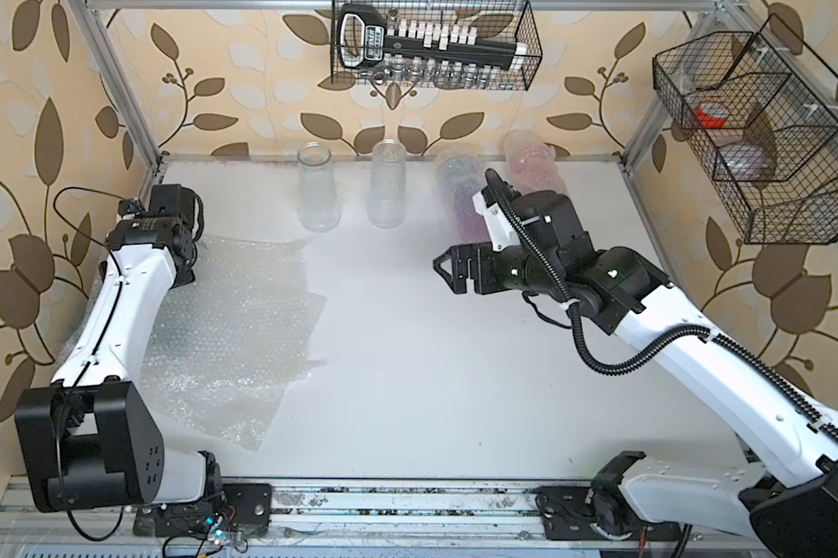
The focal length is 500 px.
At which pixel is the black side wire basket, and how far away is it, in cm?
(764, 119), 81.6 cm
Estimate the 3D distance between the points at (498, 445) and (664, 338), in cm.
45.4
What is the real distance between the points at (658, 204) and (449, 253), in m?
0.779
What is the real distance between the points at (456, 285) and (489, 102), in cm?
60.6
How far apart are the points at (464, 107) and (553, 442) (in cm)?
70.3
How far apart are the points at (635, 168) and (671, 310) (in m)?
0.887
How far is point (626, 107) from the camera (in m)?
1.146
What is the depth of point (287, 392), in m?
0.876
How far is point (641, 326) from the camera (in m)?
0.483
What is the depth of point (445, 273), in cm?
70.6
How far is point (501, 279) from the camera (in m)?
0.650
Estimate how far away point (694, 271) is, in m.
1.076
